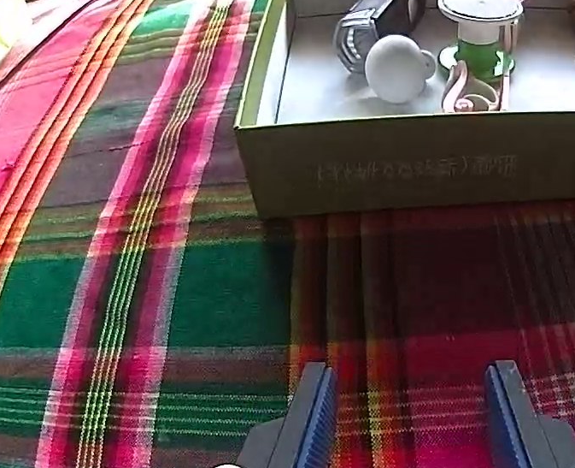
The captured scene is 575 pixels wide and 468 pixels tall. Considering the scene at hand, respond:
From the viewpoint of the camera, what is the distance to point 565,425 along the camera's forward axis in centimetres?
8.3

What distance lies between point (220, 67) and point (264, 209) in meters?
0.11

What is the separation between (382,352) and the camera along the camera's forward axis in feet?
0.44

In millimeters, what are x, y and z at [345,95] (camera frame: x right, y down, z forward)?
(22, -56, 206)

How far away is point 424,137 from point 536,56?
116 mm

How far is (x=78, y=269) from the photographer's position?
17.5 cm

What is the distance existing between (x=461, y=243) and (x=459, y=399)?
50 millimetres

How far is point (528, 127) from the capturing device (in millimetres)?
132

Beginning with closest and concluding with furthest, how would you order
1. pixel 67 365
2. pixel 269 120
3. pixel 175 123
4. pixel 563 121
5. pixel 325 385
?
pixel 325 385, pixel 563 121, pixel 67 365, pixel 269 120, pixel 175 123

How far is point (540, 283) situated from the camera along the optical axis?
13.6cm

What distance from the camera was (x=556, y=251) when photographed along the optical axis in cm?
14.2

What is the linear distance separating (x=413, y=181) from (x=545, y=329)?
5.8 centimetres

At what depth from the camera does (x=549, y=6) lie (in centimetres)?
23.4

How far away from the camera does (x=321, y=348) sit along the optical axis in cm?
13.8

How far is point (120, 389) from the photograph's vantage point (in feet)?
0.46

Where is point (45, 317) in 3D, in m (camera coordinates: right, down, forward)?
(-0.083, 0.027, 0.164)

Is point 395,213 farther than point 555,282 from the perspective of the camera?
Yes

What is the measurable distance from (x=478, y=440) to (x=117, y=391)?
98 millimetres

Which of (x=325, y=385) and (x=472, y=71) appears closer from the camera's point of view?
(x=325, y=385)

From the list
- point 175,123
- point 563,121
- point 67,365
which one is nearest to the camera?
point 563,121

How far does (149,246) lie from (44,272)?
44mm

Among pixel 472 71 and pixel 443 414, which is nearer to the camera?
pixel 443 414

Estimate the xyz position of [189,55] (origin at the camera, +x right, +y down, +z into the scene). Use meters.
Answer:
(-0.054, -0.091, 0.259)
